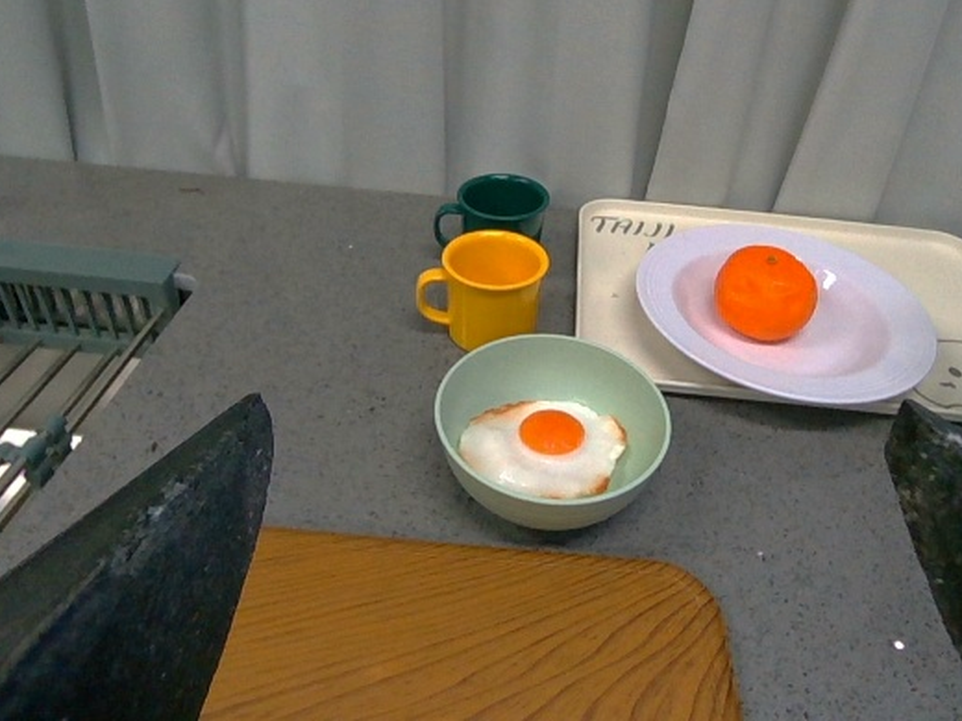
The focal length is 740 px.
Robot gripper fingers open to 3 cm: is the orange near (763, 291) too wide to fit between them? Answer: Yes.
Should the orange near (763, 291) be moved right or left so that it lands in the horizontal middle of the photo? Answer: Left.
